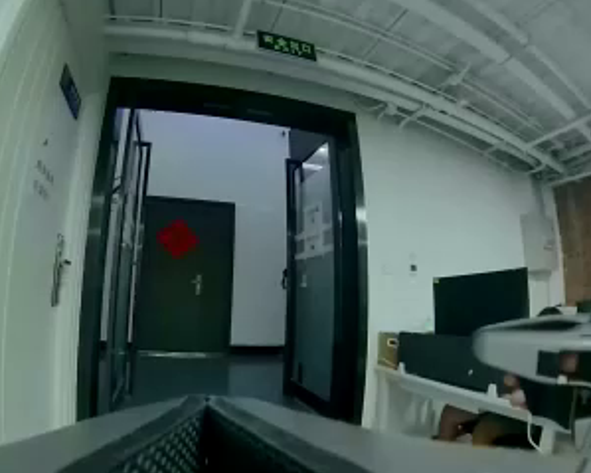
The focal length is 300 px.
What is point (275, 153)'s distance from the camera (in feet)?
14.758

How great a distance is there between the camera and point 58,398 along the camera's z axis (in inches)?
36.10

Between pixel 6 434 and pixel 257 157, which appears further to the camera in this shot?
pixel 257 157

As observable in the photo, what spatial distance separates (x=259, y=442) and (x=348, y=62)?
6.869 feet

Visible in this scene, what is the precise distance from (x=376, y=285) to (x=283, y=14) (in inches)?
65.98

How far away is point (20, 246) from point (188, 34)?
1.380m

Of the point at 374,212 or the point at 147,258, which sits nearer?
the point at 374,212

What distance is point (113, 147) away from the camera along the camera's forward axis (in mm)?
1454

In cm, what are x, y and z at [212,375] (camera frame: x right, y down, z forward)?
(-75.3, 137.3, 267.6)

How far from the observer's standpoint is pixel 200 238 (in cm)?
372.9

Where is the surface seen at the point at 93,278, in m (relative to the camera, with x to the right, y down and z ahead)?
(-1.007, 0.215, 1.261)

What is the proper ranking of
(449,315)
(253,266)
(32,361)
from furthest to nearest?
1. (253,266)
2. (449,315)
3. (32,361)

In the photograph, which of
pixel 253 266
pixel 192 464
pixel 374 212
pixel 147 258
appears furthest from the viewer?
pixel 253 266

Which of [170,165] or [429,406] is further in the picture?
[170,165]

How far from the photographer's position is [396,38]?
1694mm

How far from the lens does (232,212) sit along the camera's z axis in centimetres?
399.3

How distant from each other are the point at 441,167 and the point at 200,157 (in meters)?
2.972

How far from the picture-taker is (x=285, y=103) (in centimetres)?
195.2

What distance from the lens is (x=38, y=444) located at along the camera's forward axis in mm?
45

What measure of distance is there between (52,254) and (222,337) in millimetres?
2964

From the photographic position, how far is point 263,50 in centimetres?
125.5

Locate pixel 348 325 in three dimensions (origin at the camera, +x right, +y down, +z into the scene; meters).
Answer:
(0.345, 0.546, 1.874)

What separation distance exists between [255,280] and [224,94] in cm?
262.5
